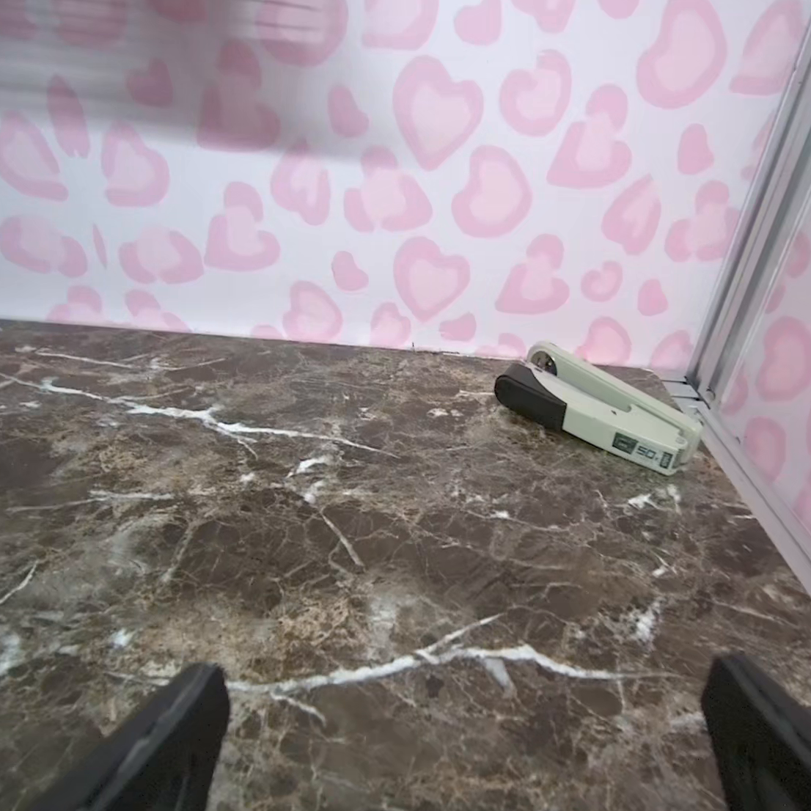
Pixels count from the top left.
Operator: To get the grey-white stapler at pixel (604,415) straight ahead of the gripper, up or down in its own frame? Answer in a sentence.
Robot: In the gripper frame, pointing straight at the grey-white stapler at pixel (604,415) requires the gripper to move down.
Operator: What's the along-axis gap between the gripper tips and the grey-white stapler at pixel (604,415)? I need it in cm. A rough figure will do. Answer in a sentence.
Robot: Ignoring sideways offset, the grey-white stapler at pixel (604,415) is ahead of the fingertips along the gripper's axis by 26 cm.
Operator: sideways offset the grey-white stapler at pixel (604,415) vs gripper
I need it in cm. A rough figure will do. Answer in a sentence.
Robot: The sideways correction needed to align the end effector with the grey-white stapler at pixel (604,415) is 10 cm right.
